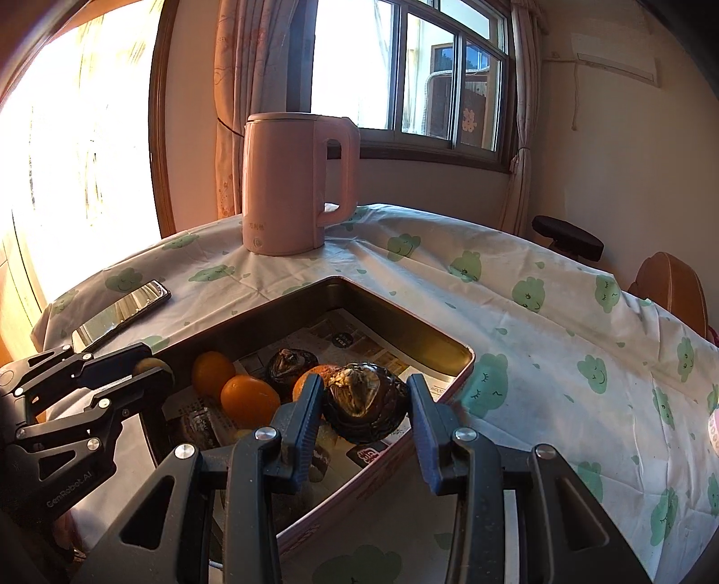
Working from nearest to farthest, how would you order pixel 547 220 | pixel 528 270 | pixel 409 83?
pixel 528 270 < pixel 409 83 < pixel 547 220

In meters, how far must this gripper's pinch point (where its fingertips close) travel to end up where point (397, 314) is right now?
0.100

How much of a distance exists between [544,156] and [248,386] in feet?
8.705

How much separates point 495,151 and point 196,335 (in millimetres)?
2316

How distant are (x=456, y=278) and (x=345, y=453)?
0.252 meters

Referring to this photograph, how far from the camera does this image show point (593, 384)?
19.9 centimetres

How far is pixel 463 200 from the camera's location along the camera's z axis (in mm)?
1675

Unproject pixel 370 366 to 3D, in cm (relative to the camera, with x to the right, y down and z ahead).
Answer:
(0.3, 2.4, 11.4)

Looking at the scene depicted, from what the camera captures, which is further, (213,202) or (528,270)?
(213,202)

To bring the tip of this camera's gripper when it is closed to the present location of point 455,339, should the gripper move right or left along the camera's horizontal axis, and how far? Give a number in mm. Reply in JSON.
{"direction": "right", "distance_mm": 64}

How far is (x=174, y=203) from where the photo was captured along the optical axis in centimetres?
80.5

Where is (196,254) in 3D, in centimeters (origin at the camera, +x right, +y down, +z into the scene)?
(-26.3, -8.7, 37.4)

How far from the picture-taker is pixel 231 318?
192 mm

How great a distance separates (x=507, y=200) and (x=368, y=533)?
237.7 cm

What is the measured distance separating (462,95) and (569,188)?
1.198 metres

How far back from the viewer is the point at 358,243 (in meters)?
0.406

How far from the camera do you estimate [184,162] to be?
74.0 centimetres

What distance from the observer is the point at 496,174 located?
174.5 centimetres

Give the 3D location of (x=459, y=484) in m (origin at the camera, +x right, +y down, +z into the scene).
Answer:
(0.028, 0.050, 0.063)

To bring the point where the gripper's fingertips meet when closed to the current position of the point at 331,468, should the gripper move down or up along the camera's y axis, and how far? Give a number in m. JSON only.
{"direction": "down", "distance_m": 0.060}

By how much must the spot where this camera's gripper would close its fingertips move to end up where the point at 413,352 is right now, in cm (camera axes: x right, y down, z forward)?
(4.1, -0.1, 9.7)

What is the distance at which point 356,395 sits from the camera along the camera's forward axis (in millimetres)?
104

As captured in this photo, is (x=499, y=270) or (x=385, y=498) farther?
(x=499, y=270)

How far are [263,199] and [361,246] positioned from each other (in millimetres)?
161

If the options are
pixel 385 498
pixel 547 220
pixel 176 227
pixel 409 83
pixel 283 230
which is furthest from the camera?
pixel 547 220

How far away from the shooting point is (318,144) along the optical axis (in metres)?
0.331

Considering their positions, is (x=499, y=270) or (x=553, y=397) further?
(x=499, y=270)
